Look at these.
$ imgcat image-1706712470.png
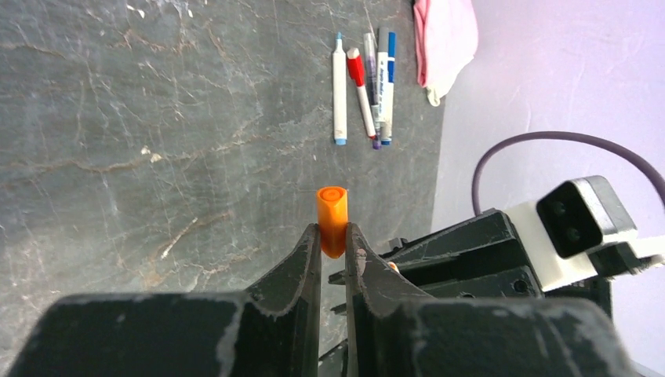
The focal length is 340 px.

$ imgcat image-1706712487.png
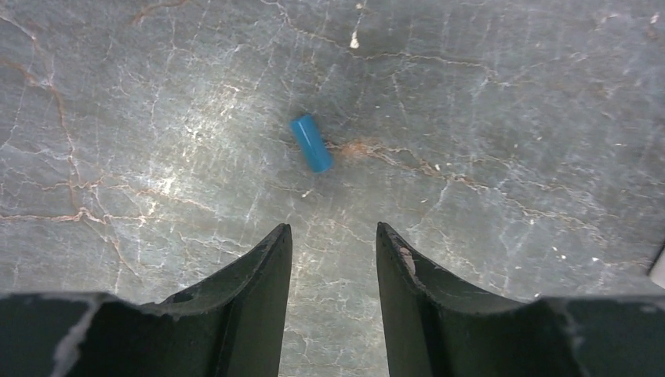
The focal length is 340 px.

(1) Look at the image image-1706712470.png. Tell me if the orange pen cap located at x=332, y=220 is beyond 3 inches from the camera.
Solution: yes
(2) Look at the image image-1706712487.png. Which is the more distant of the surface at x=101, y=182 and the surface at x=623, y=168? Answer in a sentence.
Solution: When the surface at x=101, y=182 and the surface at x=623, y=168 are compared by camera distance, the farther is the surface at x=623, y=168.
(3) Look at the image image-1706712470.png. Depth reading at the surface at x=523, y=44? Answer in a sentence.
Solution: The surface at x=523, y=44 sits 27.1 inches from the camera.
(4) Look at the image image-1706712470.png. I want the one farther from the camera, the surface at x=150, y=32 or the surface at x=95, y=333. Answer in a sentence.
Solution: In terms of distance to the camera, between the surface at x=150, y=32 and the surface at x=95, y=333 the larger belongs to the surface at x=150, y=32.
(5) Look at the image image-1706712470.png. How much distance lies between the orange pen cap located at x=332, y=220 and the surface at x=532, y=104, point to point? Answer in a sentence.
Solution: The Euclidean distance from the orange pen cap located at x=332, y=220 to the surface at x=532, y=104 measures 27.5 inches.
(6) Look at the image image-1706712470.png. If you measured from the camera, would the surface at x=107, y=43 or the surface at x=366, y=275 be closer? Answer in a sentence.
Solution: Between the surface at x=366, y=275 and the surface at x=107, y=43, the nearer to the camera turns out to be the surface at x=366, y=275.
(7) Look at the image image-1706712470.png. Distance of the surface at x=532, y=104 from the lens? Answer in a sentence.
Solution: The range from the camera to the surface at x=532, y=104 is 26.7 inches.
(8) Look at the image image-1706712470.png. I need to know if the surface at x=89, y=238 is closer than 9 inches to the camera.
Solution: yes
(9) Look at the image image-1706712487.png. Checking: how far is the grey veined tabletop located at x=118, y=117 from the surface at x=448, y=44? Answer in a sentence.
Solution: The real-world distance between the grey veined tabletop located at x=118, y=117 and the surface at x=448, y=44 is approximately 7.0 inches.
